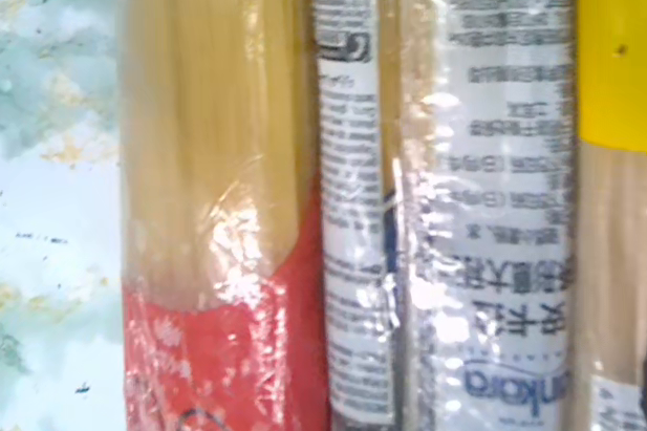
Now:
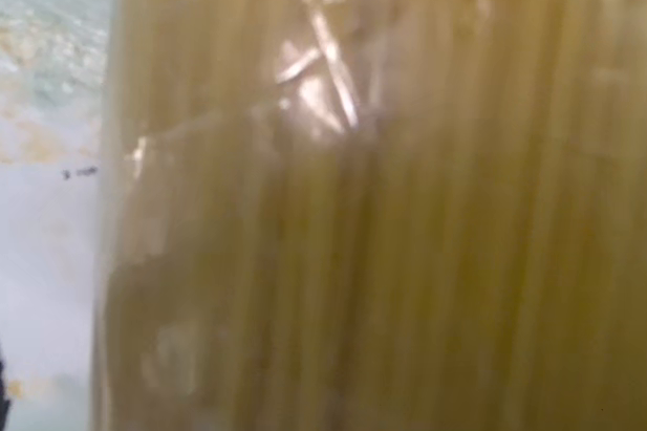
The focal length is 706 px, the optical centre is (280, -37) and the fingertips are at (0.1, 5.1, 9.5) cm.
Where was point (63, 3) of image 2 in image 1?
[111, 83]
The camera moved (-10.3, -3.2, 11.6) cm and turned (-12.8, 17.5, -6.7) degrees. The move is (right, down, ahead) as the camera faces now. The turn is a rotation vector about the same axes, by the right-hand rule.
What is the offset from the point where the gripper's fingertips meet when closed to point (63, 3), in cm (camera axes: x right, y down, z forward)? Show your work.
Match in image 1: (111, 83)
Lens distortion: small
Without the rotation = (111, 83) rotated by (12.8, -17.5, 6.7) degrees = (-146, -108)
Disparity in x = -146 - 63 = -209 px
Pixels from centre = -146 - 280 = -426 px
Depth = (focal length * move right - pixels from centre * move ahead) / disparity = (706 * (-10.3) - (-426) * 11.6) / (-209) = (-7271.8 - (-4941.6)) / (-209) = -2330.2 / (-209) = 11.1 cm
Right of the camera = (x - centre x) * depth / focal length = (63 - 280) * 11.1 / 706 = -3.4 cm
Down from the camera = (y - centre y) * depth / focal length = (3 - (-37)) * 11.1 / 706 = 0.6 cm
Offset = (right, down, depth) - fingertips = (-3.4, 0.6, 11.1) - (0.1, 5.1, 9.5) = (-3.5, -4.5, 1.6) cm
Would closing now pinch that exact spot? no
